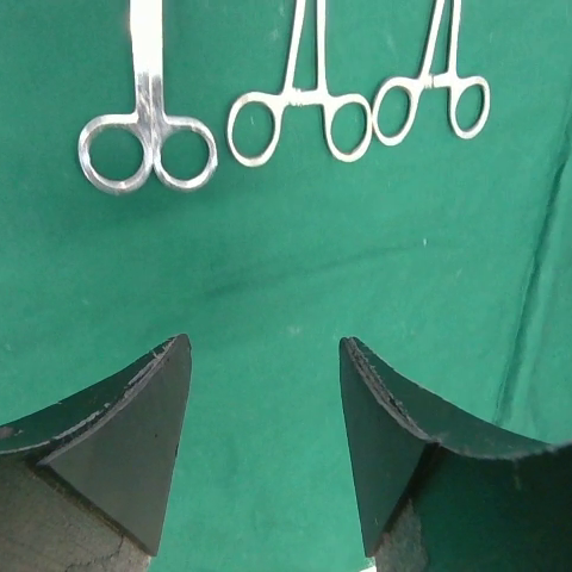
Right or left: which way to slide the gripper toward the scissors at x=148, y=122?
left

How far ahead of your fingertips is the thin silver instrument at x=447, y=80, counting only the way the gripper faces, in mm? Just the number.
139

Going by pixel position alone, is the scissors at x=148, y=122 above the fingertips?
yes

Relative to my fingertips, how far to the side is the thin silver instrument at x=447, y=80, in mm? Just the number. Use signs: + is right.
82

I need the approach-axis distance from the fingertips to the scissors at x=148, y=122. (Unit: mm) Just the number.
82

